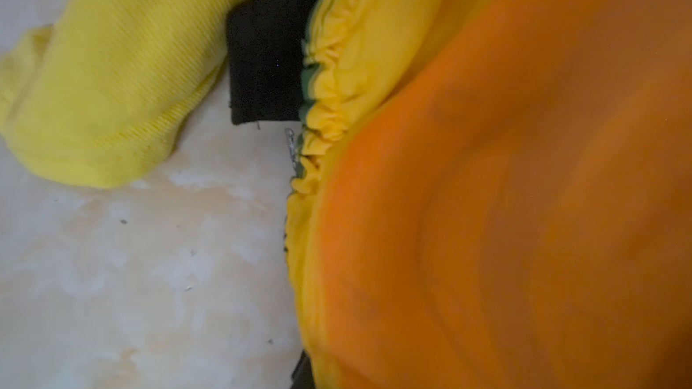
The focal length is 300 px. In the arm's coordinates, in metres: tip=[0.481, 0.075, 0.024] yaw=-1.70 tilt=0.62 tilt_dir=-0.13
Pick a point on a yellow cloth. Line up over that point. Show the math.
Yellow cloth: pixel (89, 97)
Going straight down, the gripper lands at: (354, 352)
Gap right in the image ≈ -0.071 m
Gap up in the image ≈ 0.071 m
Image right, in the arm's axes = (cos(yaw), sin(yaw)) = (cos(-1.70), sin(-1.70)) = (-0.129, -0.992)
Image up, in the arm's axes = (-sin(yaw), cos(yaw)) = (0.992, -0.129)
Move = gap right * image right + gap up * image up = -0.071 * (-0.129, -0.992) + 0.071 * (0.992, -0.129) = (0.080, 0.061) m
Target = tip + move = (0.481, 0.075) + (0.080, 0.061) = (0.561, 0.136) m
Length of the move = sqrt(0.080^2 + 0.061^2) = 0.101 m
Lined up already (within 0.02 m)? 0.101 >= 0.02, so no
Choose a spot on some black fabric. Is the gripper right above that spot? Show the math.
Black fabric: pixel (265, 24)
Going straight down, the gripper lands at: (354, 352)
Gap right in the image ≈ -0.025 m
Gap up in the image ≈ 0.093 m
Image right, in the arm's axes = (cos(yaw), sin(yaw)) = (cos(-1.70), sin(-1.70)) = (-0.129, -0.992)
Image up, in the arm's axes = (-sin(yaw), cos(yaw)) = (0.992, -0.129)
Move = gap right * image right + gap up * image up = -0.025 * (-0.129, -0.992) + 0.093 * (0.992, -0.129) = (0.095, 0.013) m
Target = tip + move = (0.481, 0.075) + (0.095, 0.013) = (0.576, 0.088) m
Length of the move = sqrt(0.095^2 + 0.013^2) = 0.096 m
Lined up (within 0.02 m)? 0.096 >= 0.02, so no
